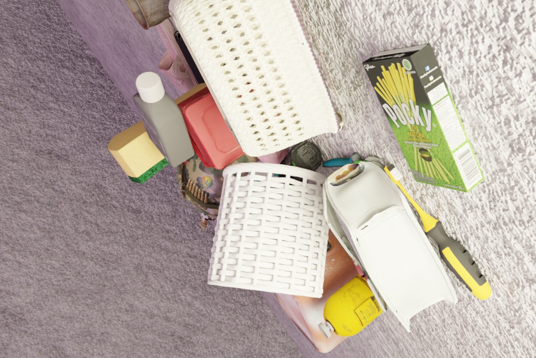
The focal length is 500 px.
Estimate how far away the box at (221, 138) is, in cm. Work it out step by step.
Opposite edges: (191, 90), (280, 162)
True size across the view ≈ 19.3 cm
Size in the image = √((280 − 191)² + (162 − 90)²) = 114 px
Depth = focal length × true size / size in the image = 500 × 19.3 / 114 = 84.6 cm
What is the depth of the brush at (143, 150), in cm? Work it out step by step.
Opposite edges: (108, 145), (204, 86)
True size across the view ≈ 23.2 cm
Size in the image = √((204 − 108)² + (145 − 86)²) = 113 px
Depth = focal length × true size / size in the image = 500 × 23.2 / 113 = 102.7 cm
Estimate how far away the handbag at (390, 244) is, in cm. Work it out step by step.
Opposite edges: (339, 168), (430, 306)
True size across the view ≈ 21.6 cm
Size in the image = √((430 − 339)² + (306 − 168)²) = 165 px
Depth = focal length × true size / size in the image = 500 × 21.6 / 165 = 65.5 cm
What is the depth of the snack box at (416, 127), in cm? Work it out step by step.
Opposite edges: (398, 48), (455, 190)
True size across the view ≈ 15.4 cm
Size in the image = √((455 − 398)² + (190 − 48)²) = 153 px
Depth = focal length × true size / size in the image = 500 × 15.4 / 153 = 50.3 cm
